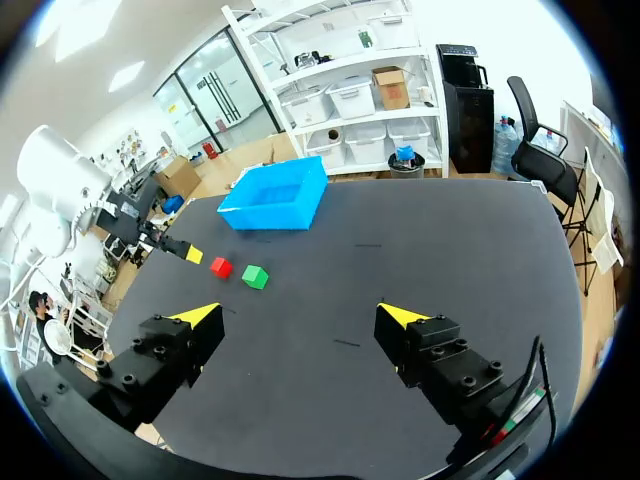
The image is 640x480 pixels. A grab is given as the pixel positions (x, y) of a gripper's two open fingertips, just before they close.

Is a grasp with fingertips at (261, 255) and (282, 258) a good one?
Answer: No

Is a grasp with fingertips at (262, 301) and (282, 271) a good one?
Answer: No

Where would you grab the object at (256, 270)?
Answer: [[248, 293], [266, 265]]

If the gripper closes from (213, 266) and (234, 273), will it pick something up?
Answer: Yes

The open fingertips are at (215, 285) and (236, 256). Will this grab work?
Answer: Yes

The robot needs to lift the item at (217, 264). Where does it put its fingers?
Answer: [[214, 286], [229, 255]]

